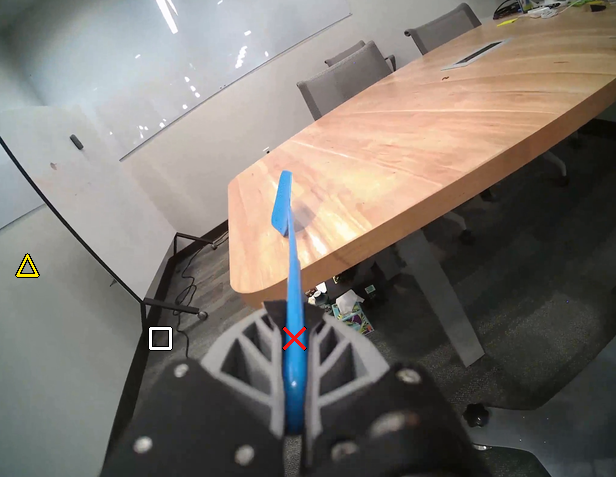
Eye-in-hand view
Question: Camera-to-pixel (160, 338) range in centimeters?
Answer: 202.4 cm

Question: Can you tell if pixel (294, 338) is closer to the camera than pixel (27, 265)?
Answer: yes

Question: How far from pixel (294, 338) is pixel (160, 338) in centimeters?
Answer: 229.9 cm

